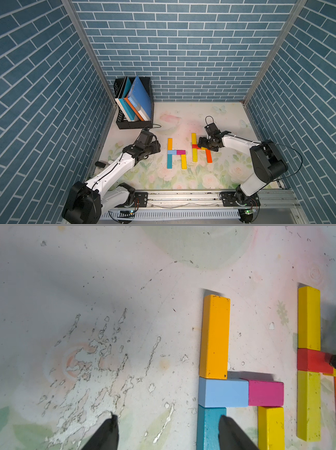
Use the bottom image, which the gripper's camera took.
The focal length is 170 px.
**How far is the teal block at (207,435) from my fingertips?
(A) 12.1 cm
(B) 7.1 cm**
A

